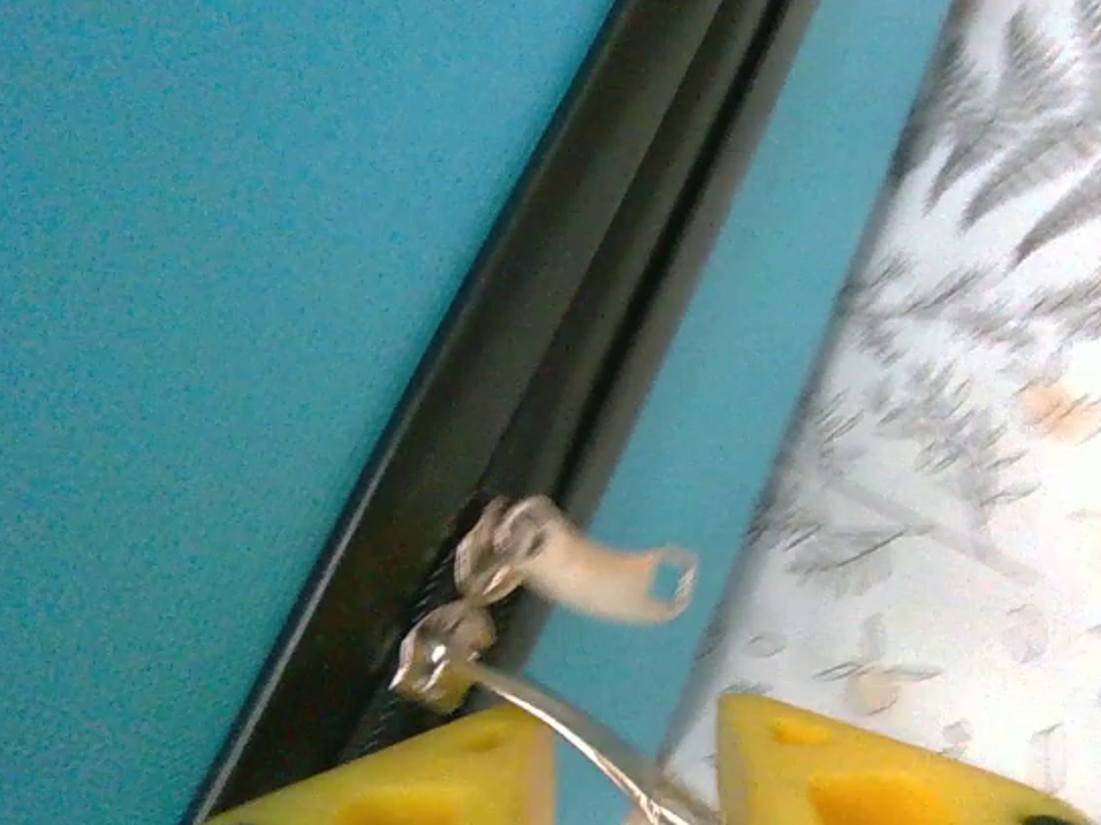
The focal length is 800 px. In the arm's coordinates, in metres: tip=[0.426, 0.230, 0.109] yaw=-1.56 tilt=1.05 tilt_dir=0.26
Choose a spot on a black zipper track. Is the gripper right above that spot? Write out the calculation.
Black zipper track: at (481, 414)
Going straight down, the gripper lands at: (806, 813)
Offset right in the picture ≈ -0.008 m
Offset up in the picture ≈ 0.030 m
Picture right, in the arm's axes = (cos(yaw), sin(yaw)) = (cos(-1.56), sin(-1.56)) = (0.011, -1.000)
Picture up, in the arm's axes = (-sin(yaw), cos(yaw)) = (1.000, 0.011)
Move = offset right × picture right + offset up × picture up = -0.008 × (0.011, -1.000) + 0.030 × (1.000, 0.011) = (0.030, 0.008) m
New position = tip + move = (0.426, 0.230) + (0.030, 0.008) = (0.456, 0.238) m
Length of the move = √(0.030² + 0.008²) = 0.031 m
Lined up (within 0.02 m)? 0.031 ≥ 0.02, so no
